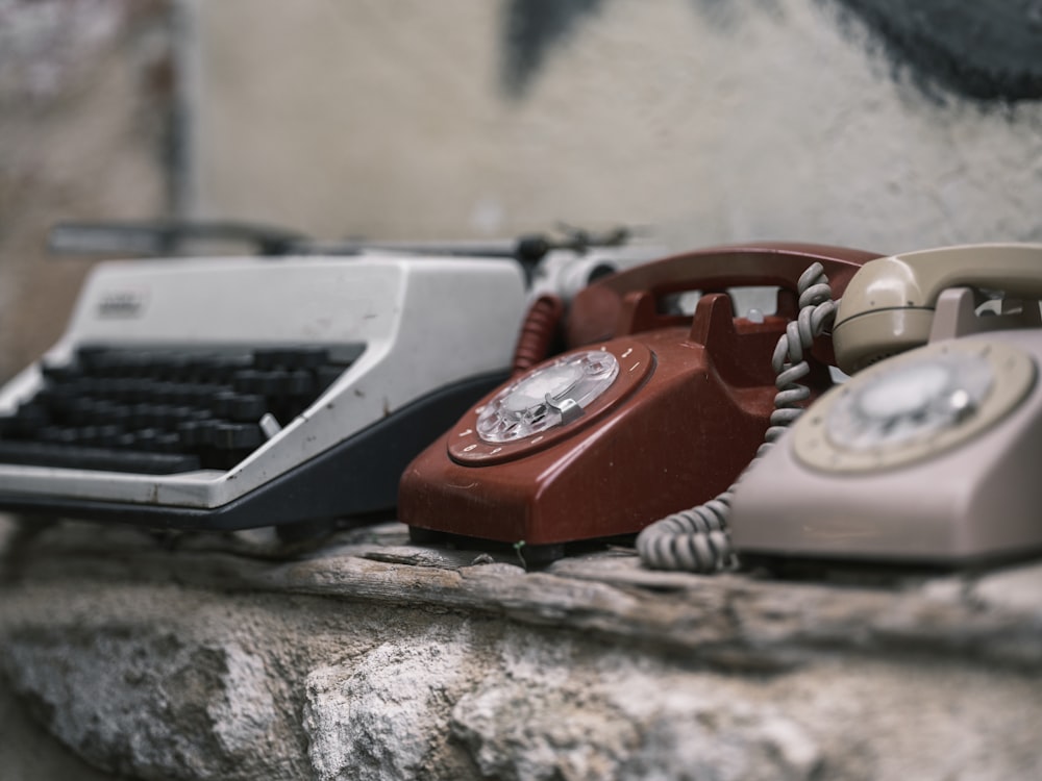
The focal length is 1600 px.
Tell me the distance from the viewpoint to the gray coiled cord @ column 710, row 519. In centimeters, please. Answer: I'd estimate 75.6 cm.
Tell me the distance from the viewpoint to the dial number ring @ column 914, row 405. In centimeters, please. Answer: I'd estimate 66.9 cm.
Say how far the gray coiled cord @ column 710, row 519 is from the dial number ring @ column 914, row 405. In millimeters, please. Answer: Estimated: 127 mm.
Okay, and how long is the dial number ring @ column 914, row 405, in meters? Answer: Somewhere around 0.107 m.
